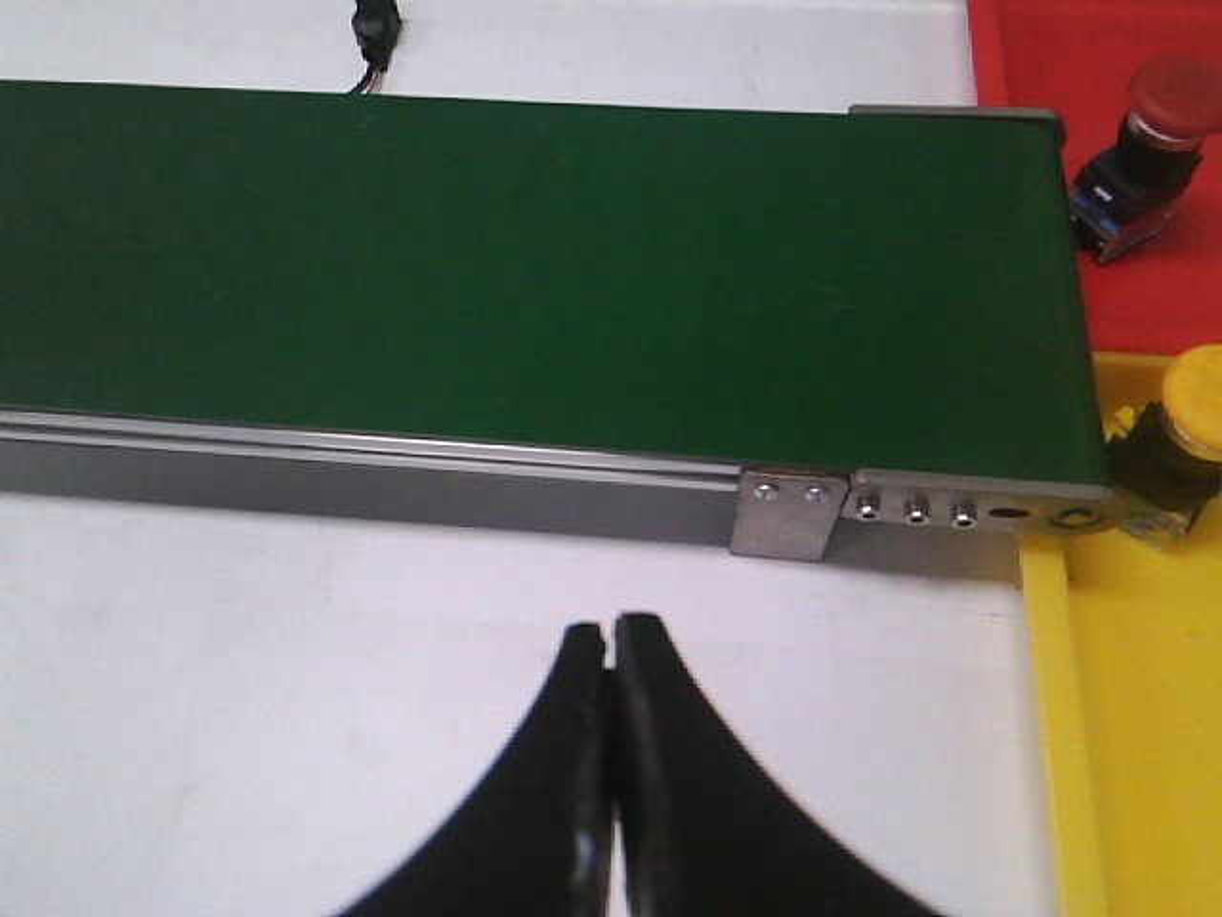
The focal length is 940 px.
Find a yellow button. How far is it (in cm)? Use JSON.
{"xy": [1194, 377], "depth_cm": 28.9}
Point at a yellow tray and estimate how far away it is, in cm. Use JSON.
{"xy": [1127, 612], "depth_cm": 33.1}
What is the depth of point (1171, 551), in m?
0.341
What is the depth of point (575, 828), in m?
0.072
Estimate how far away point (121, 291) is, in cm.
33.2
